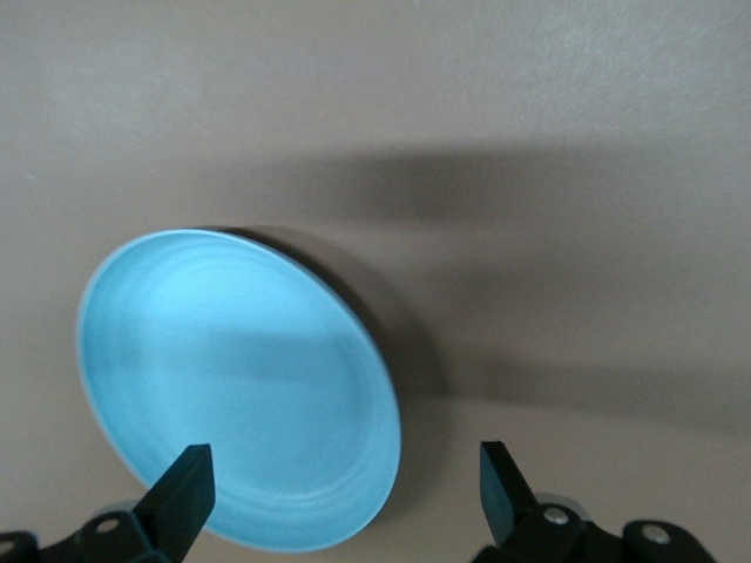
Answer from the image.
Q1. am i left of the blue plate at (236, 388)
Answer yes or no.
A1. no

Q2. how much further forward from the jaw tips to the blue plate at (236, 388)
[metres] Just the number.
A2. 0.108

